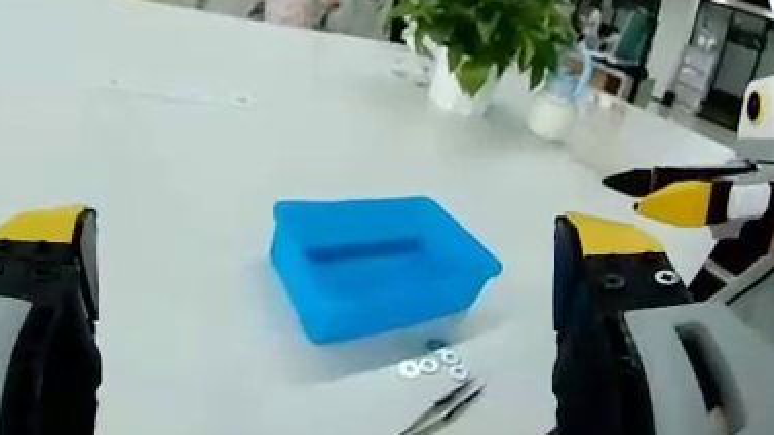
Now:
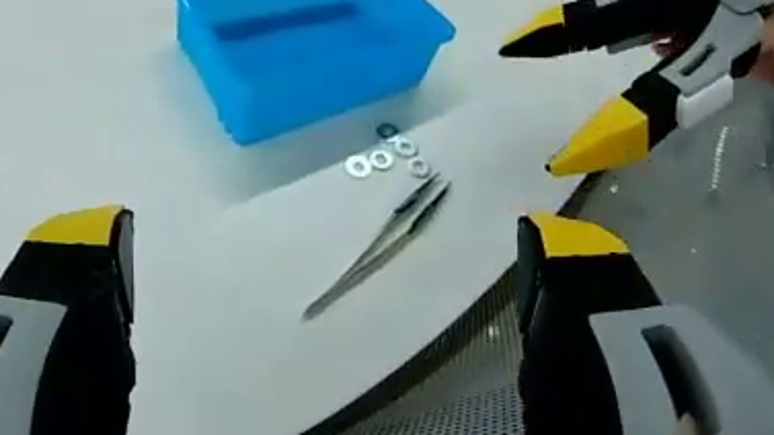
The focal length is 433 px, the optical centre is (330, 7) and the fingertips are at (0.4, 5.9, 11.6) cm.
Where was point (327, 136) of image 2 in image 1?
[386, 344]
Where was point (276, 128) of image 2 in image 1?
[345, 334]
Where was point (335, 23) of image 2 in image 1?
[403, 255]
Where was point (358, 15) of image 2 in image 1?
[422, 250]
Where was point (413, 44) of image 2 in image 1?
[465, 277]
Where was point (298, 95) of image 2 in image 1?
[370, 312]
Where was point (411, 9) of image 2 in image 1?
[466, 249]
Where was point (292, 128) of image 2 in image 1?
[359, 335]
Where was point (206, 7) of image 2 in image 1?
[302, 234]
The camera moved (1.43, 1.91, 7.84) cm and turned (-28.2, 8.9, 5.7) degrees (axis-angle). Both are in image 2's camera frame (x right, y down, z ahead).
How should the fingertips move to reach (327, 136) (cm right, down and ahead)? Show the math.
Same point in image 1: (386, 344)
Lens distortion: too large to triangulate
Estimated depth ≈ 26.4 cm
Right of the camera ≈ -0.2 cm
Down from the camera ≈ 8.1 cm
From the fingertips = (right, down, depth) - fingertips = (-0.2, 8.1, 26.4) - (0.4, 5.9, 11.6) = (-0.6, 2.2, 14.8) cm
Between the fingers? no
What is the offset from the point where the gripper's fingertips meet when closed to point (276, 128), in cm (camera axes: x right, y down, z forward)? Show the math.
Same point in image 1: (345, 334)
Lens distortion: too large to triangulate
Estimated depth ≈ 24.8 cm
Right of the camera ≈ -3.2 cm
Down from the camera ≈ 7.2 cm
From the fingertips = (right, down, depth) - fingertips = (-3.2, 7.2, 24.8) - (0.4, 5.9, 11.6) = (-3.6, 1.3, 13.2) cm
Between the fingers? no
